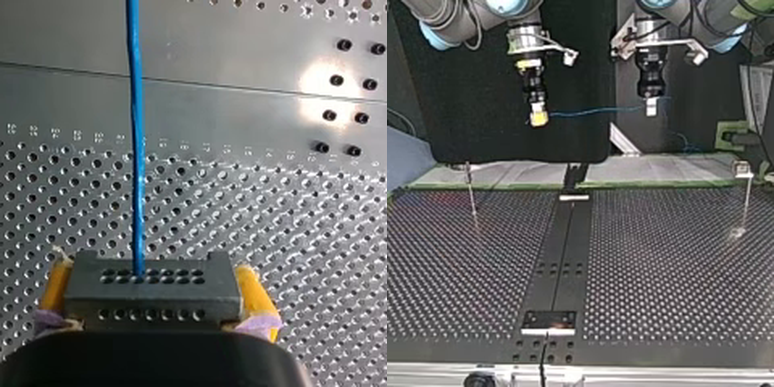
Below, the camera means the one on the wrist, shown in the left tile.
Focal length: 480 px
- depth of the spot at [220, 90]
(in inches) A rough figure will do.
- 17 in.
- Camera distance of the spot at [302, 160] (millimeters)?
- 467 mm.
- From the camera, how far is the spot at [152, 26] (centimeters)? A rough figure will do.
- 42 cm.
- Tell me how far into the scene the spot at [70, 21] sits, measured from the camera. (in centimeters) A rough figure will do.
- 41 cm.
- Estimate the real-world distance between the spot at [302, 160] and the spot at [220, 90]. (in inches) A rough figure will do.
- 4 in.
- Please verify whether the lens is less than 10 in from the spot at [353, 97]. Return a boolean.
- False
